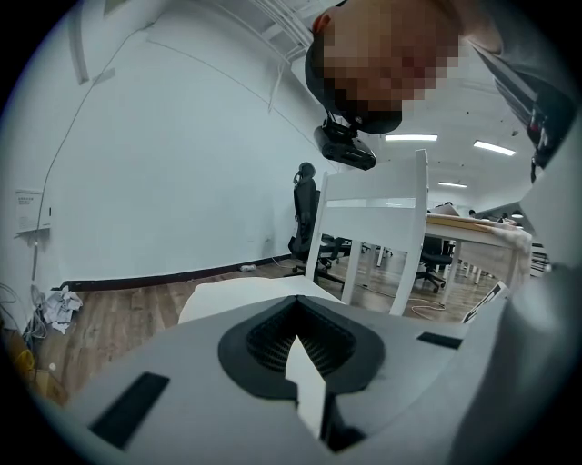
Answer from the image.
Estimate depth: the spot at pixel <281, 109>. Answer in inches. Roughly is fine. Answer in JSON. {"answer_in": 57}
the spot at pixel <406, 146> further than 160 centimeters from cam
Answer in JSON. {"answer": true}
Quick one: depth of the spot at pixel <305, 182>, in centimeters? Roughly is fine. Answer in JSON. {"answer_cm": 111}
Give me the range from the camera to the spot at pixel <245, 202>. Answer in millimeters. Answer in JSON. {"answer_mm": 1336}
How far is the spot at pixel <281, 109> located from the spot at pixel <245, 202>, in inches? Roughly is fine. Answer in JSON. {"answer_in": 54}
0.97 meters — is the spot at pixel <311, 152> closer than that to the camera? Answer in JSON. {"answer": false}
